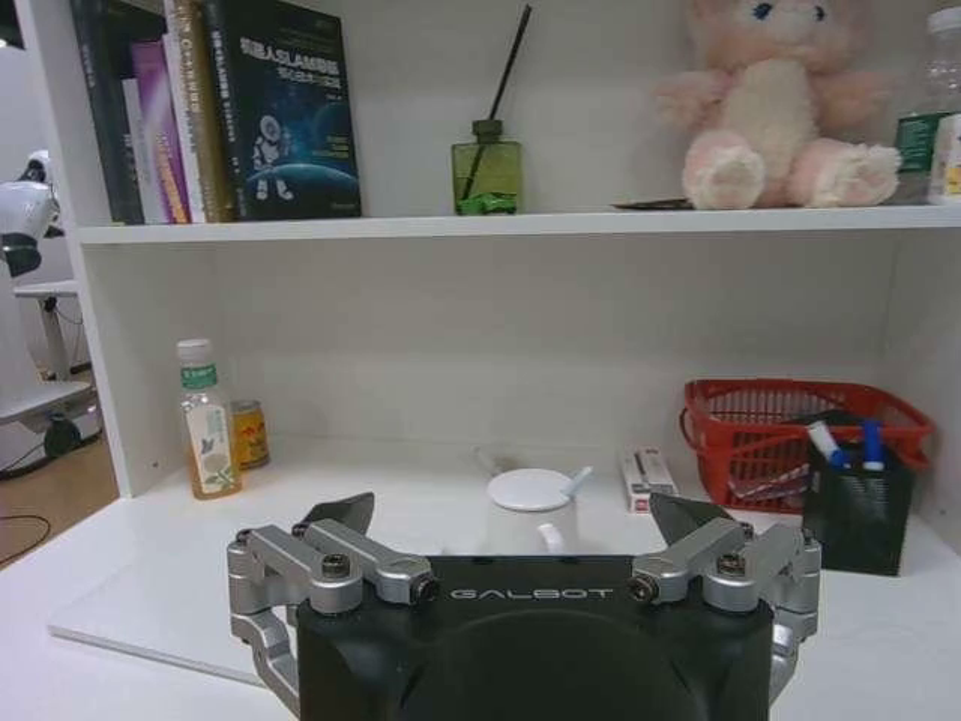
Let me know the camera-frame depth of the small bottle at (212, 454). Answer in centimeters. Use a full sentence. The camera sees the small bottle at (212, 454) at a depth of 74.1 cm.
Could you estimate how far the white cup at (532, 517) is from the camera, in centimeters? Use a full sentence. Relative to the camera, the white cup at (532, 517) sits at a depth of 52.3 cm.
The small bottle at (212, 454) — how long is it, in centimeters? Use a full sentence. In the real world, the longest dimension of the small bottle at (212, 454) is about 20.5 cm.
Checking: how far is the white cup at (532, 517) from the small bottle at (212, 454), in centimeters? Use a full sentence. A straight line from the white cup at (532, 517) to the small bottle at (212, 454) would be 44.3 cm long.
